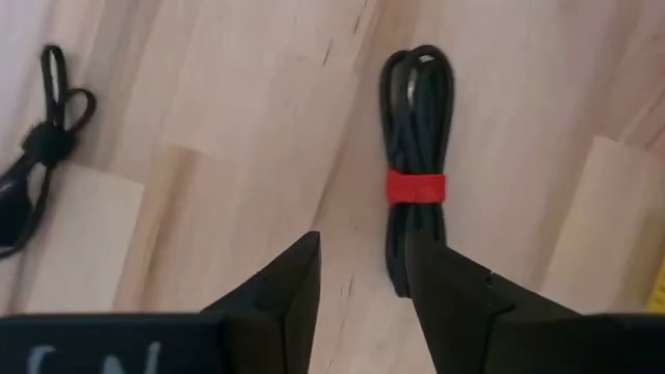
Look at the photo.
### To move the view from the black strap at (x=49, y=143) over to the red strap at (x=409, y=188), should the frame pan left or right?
right

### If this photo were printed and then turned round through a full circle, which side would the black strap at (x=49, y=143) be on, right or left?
left

